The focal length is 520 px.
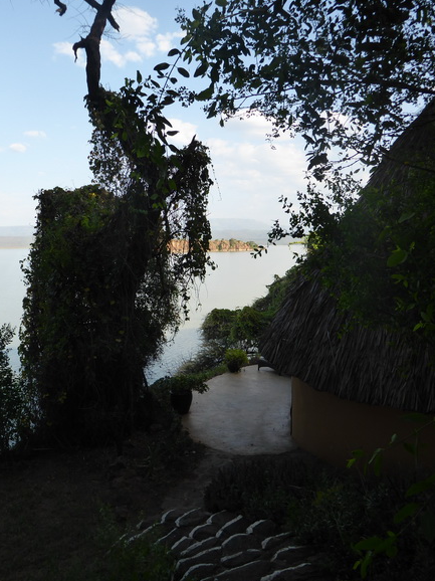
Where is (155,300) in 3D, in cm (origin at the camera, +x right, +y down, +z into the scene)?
(-93, 14, 775)

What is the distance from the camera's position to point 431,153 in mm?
3608

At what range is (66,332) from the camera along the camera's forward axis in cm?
691

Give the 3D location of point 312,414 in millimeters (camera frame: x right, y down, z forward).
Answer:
(1274, 1657, 6952)

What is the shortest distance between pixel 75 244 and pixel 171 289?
1.56 meters

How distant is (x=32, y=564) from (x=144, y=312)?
3.68 metres

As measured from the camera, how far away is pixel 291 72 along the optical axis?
9.24 ft

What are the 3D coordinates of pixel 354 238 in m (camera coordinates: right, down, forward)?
(0.80, -0.30, 3.06)

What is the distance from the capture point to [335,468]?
624 cm

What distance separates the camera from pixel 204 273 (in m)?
7.85

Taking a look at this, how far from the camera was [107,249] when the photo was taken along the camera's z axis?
6.98 m

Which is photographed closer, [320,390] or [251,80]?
[251,80]

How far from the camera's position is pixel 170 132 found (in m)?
2.63

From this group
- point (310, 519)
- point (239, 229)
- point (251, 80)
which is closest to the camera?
point (251, 80)

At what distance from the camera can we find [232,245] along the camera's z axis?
1734cm

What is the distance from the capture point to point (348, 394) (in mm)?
5765

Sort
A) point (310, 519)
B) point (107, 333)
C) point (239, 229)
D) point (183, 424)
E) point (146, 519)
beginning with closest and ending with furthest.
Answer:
point (310, 519) → point (146, 519) → point (107, 333) → point (183, 424) → point (239, 229)

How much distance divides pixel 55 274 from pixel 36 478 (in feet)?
8.75

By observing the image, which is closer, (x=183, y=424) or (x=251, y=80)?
(x=251, y=80)

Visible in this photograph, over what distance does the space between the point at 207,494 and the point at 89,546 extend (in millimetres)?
1298

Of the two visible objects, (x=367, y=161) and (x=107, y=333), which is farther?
(x=107, y=333)

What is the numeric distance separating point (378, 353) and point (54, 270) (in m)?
4.24

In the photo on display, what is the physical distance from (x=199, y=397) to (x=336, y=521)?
20.3 ft
